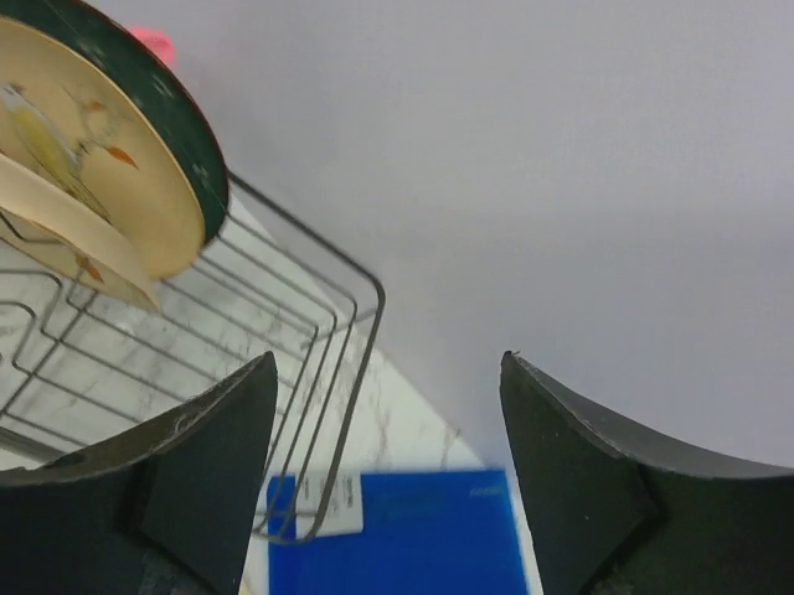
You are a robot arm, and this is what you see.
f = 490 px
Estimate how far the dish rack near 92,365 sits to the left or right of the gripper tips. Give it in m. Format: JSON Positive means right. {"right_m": -0.240}
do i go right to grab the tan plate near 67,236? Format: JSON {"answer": false}
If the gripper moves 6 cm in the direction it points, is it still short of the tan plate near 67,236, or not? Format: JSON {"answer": true}
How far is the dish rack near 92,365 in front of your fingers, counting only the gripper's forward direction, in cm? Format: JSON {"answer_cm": 13.1}
